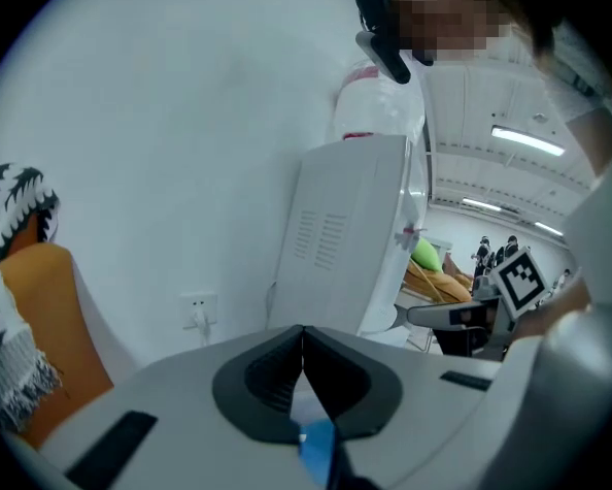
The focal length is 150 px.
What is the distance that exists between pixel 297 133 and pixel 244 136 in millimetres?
154

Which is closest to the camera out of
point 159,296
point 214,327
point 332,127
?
point 159,296

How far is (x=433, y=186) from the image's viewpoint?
3.587m

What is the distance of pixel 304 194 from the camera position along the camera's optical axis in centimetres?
38.3

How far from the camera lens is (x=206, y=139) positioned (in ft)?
0.751

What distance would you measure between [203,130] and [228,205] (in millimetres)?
154

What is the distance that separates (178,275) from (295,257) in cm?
26.0

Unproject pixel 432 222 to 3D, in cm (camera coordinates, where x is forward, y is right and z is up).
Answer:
(417.1, 396.0, 74.8)

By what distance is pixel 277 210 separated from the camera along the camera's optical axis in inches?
15.11

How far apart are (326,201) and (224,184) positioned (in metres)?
0.215

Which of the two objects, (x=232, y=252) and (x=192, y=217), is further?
(x=232, y=252)

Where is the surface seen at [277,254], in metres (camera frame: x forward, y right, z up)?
(0.414, -0.076, -0.025)

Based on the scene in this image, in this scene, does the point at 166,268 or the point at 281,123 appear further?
the point at 281,123

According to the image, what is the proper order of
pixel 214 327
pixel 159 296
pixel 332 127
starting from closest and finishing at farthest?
pixel 159 296 → pixel 214 327 → pixel 332 127

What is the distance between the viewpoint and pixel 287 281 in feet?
1.291

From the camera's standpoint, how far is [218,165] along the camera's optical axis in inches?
10.24

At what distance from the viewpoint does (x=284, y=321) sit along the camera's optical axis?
386 mm

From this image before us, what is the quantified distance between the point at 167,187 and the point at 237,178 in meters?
0.135

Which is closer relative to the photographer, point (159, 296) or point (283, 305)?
point (159, 296)

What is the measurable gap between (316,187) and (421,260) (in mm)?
746

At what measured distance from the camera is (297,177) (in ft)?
1.323

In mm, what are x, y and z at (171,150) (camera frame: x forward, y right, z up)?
(192, -225, 165)

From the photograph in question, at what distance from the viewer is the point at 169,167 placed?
198 mm
